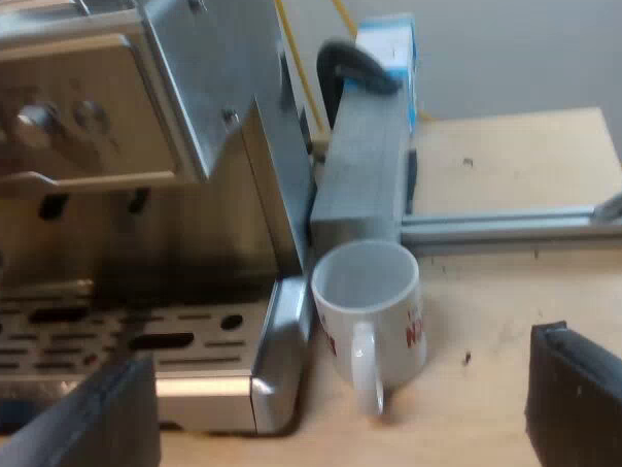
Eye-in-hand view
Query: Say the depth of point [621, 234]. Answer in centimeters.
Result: 57.1 centimeters
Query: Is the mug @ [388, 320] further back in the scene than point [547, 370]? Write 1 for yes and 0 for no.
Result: 1
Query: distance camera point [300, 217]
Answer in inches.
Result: 21.7 inches
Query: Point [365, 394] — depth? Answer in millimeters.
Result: 431 millimeters
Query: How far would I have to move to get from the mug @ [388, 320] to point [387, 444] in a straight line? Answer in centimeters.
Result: 9.3 centimeters
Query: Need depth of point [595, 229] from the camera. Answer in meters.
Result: 0.570 meters
